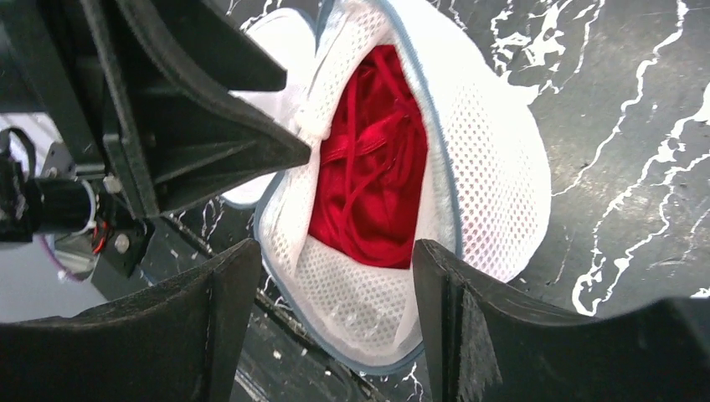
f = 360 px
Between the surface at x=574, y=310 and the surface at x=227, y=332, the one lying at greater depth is the surface at x=574, y=310.
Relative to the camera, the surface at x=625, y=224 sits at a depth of 0.22m.
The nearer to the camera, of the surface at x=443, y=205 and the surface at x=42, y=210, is the surface at x=443, y=205.
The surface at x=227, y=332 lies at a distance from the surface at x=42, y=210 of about 0.36m.
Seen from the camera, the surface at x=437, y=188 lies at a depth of 0.15m.
